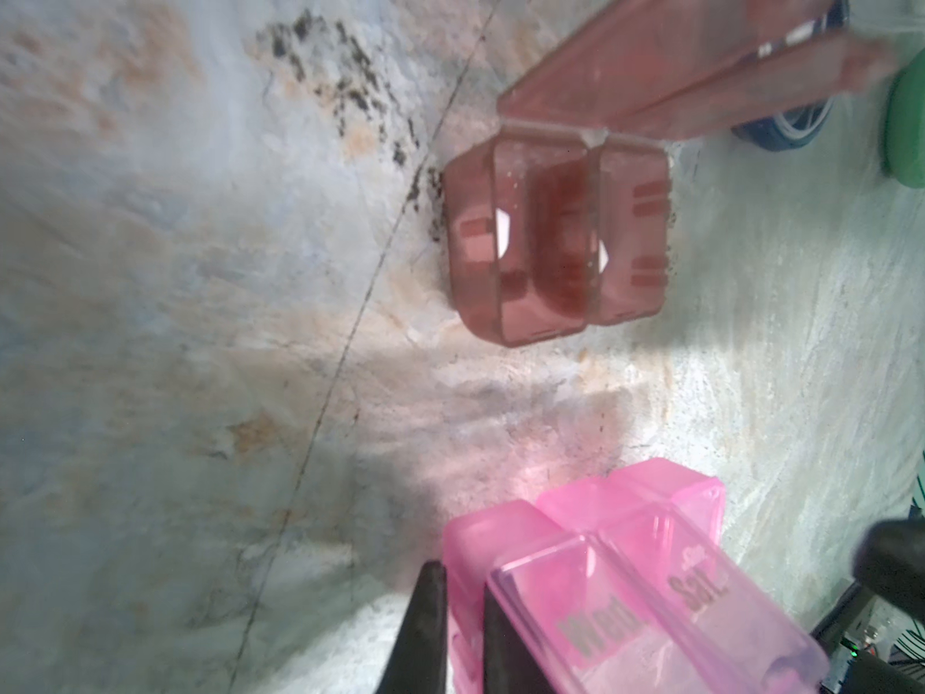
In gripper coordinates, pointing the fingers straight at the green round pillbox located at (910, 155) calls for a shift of 25.4 centimetres right and 8.2 centimetres up.
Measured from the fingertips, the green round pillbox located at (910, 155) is 32.2 centimetres away.
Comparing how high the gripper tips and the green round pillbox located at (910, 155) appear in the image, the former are lower.
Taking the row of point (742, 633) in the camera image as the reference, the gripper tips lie above it.
